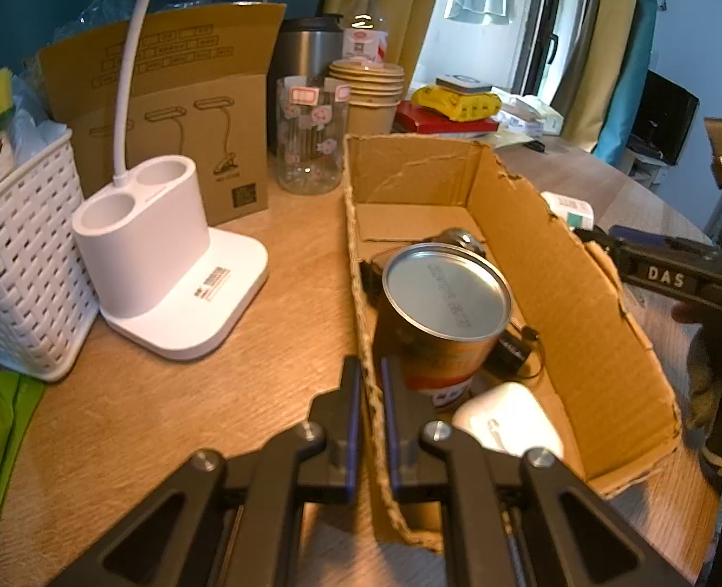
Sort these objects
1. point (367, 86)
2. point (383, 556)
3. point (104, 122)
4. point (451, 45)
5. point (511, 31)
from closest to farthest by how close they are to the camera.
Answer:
point (383, 556) < point (104, 122) < point (367, 86) < point (511, 31) < point (451, 45)

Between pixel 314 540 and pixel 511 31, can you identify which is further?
pixel 511 31

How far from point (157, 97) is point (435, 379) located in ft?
0.748

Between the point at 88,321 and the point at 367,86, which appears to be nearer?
the point at 88,321

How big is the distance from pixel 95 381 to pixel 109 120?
15.9 centimetres

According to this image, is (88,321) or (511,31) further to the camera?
(511,31)

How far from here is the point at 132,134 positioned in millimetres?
162

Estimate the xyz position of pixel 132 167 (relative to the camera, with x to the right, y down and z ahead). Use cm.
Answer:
(-15.7, -8.5, 17.6)

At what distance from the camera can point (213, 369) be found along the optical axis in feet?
0.528

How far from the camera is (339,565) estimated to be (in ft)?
0.336

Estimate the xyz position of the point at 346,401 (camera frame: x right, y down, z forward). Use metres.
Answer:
(-0.004, 0.032, 0.095)

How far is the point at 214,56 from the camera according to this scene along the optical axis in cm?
15.7

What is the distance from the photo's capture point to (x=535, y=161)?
17.29 inches

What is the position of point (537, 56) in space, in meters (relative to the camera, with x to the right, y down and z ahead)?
(0.606, -0.810, 0.807)

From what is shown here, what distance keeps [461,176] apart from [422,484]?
0.861ft

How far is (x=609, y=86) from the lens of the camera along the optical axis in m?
0.722

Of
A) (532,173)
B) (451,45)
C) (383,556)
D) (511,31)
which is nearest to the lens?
(383,556)

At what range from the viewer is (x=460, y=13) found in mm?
1311

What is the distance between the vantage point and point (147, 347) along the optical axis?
0.519ft

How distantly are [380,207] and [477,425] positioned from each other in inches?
8.03

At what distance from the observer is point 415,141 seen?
9.78 inches

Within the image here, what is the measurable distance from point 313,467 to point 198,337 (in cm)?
11.6

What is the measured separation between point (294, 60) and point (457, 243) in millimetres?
252
